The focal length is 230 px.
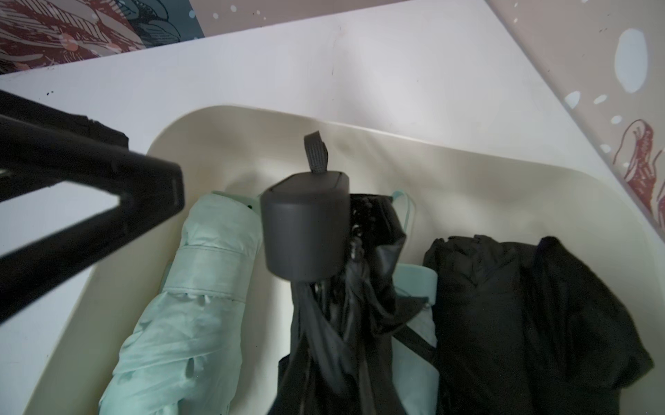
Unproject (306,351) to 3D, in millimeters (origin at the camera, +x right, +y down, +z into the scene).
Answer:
(-8, 40, 69)

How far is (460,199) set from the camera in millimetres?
244

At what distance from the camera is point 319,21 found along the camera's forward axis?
1.091ft

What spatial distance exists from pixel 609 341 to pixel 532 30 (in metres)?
0.415

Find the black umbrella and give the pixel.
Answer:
(305, 233)

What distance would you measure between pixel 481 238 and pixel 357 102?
7.79 inches

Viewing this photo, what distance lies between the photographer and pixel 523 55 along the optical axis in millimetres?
334

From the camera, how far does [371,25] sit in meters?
0.336

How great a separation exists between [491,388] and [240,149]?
0.863 ft

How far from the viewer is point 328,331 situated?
2.64 inches

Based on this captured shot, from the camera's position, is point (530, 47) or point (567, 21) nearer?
point (567, 21)

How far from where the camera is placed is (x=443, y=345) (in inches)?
6.32

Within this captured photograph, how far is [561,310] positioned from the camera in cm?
16.0

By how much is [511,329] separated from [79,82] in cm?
48.7

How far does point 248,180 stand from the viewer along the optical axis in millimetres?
244

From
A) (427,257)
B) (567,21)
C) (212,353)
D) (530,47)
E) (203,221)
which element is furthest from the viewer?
(530,47)

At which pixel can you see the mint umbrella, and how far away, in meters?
(201,280), 0.158 meters

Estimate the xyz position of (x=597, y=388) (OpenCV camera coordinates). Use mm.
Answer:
(164, 107, 144)

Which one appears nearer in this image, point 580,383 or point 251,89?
point 580,383
